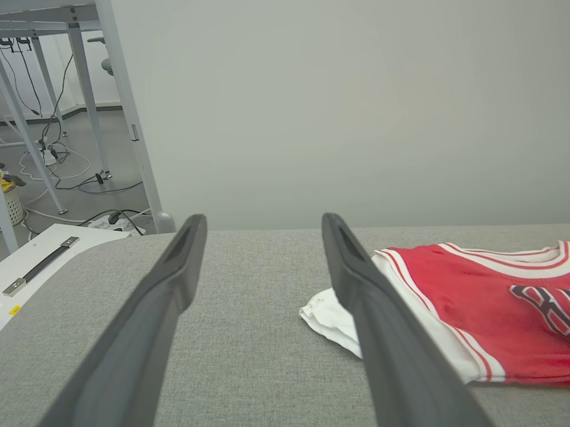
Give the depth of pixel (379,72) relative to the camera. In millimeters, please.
about 493 mm
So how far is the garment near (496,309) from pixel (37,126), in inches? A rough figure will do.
about 124 in
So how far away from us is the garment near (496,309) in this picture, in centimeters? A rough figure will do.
about 27 cm
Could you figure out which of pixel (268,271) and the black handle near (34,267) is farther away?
the black handle near (34,267)
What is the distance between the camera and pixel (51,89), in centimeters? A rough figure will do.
about 185 cm
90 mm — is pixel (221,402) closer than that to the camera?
nope
